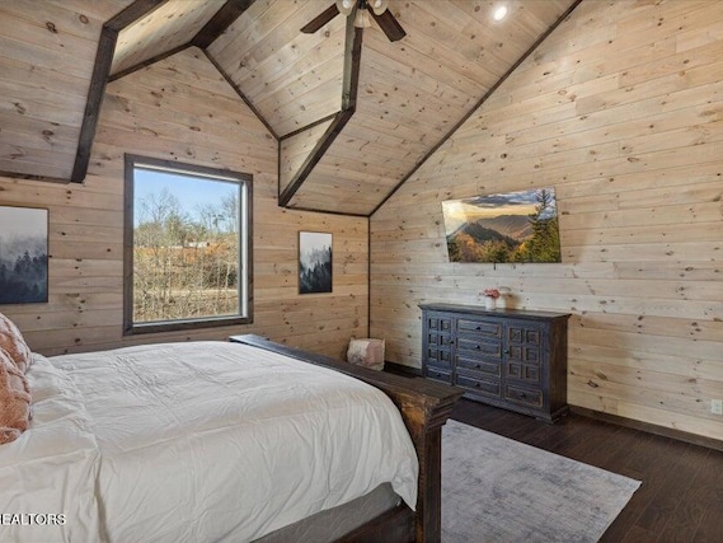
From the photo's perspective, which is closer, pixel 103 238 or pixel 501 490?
pixel 501 490

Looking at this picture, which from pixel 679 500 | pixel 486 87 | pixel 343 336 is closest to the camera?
pixel 679 500

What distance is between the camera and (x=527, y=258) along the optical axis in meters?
4.35

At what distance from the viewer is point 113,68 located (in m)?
3.59

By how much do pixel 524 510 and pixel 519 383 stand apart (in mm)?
1745

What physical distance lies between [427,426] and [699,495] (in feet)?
6.84

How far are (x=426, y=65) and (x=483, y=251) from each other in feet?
6.65

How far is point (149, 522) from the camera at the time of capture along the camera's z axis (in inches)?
48.8

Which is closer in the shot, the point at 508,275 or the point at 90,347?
the point at 90,347

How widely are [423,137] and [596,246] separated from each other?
2.25 m

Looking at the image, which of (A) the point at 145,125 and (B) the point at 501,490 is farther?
(A) the point at 145,125

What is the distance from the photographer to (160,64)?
4071 mm

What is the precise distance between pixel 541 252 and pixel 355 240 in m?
2.57

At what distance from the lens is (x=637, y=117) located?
12.0ft

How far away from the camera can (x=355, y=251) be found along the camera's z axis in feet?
19.4

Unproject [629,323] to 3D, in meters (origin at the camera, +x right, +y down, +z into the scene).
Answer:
(2.39, 0.46, 3.72)

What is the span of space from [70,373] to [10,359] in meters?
0.46

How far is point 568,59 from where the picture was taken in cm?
411

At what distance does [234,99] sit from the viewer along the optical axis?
4623mm

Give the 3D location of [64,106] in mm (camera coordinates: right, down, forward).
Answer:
(-2199, -1222, 3083)

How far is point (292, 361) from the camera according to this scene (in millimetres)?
2462

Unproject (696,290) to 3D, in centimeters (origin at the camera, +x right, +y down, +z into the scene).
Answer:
(270, 15, 336)

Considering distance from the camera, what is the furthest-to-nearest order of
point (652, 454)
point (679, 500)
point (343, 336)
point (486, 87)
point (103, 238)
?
1. point (343, 336)
2. point (486, 87)
3. point (103, 238)
4. point (652, 454)
5. point (679, 500)
